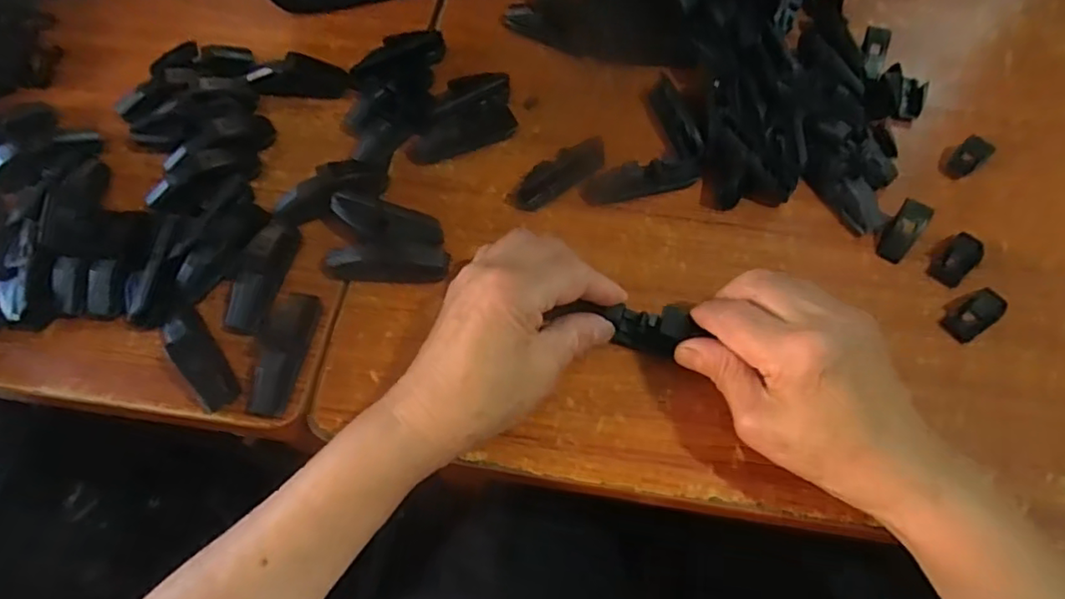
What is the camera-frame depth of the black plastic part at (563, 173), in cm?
40.5
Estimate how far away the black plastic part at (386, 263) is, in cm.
36.8
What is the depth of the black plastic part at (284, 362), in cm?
33.9
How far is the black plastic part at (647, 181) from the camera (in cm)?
39.7
